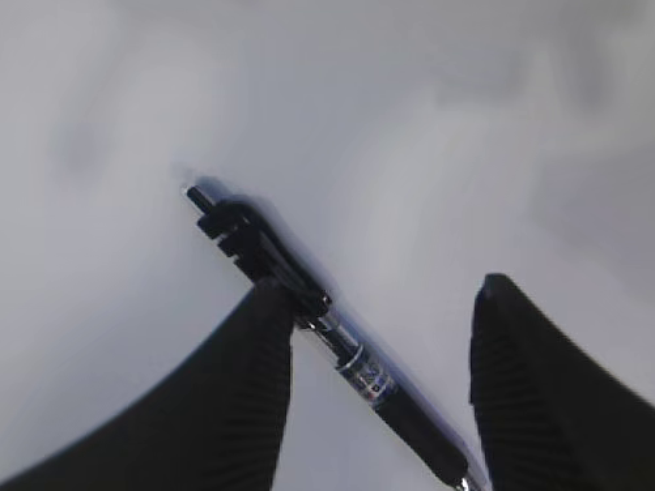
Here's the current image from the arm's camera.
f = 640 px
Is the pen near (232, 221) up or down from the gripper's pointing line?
down

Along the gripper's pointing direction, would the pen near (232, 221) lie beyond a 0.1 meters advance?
No

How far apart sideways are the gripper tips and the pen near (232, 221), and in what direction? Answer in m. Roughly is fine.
0.04 to the left

